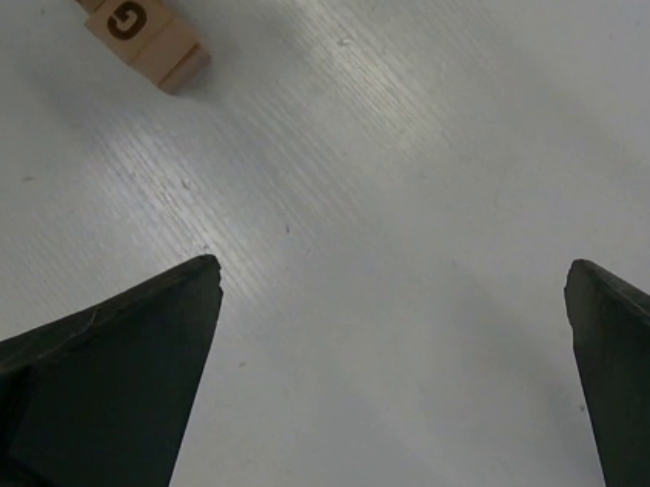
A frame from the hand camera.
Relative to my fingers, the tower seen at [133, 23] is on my left.
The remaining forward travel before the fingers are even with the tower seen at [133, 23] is 147 millimetres.
